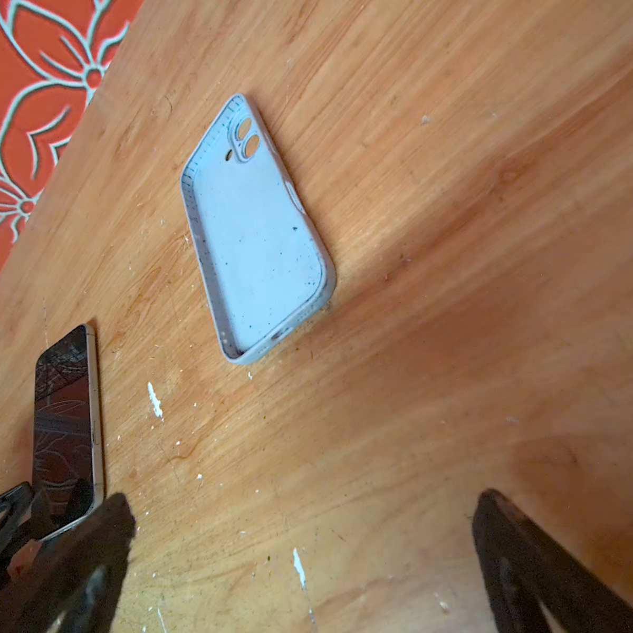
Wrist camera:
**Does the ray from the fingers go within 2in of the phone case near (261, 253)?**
yes

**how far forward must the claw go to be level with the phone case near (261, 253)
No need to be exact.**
5in

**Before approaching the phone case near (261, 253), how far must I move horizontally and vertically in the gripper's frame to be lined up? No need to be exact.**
left by 1in, up by 1in

